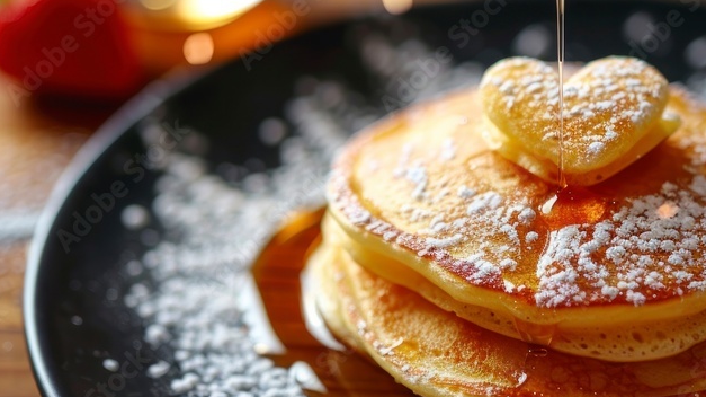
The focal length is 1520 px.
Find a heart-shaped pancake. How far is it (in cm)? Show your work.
Pixel: (589, 117)
Edge pixels: (485, 115), (677, 117)
Apparent size = √((677 − 485)² + (117 − 115)²) = 192 px
Actual size ≈ 4.0 cm
Distance = focal length × actual size / apparent size = 1520 × 4.0 / 192 = 31.7 cm
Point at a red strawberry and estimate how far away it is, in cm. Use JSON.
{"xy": [65, 37], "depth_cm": 43.2}
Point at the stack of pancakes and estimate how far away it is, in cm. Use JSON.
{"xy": [566, 256], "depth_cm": 30.3}
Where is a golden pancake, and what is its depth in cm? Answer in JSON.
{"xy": [566, 378], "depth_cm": 30.3}
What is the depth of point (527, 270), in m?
0.304
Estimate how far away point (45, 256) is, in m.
0.344
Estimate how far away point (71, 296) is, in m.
0.340
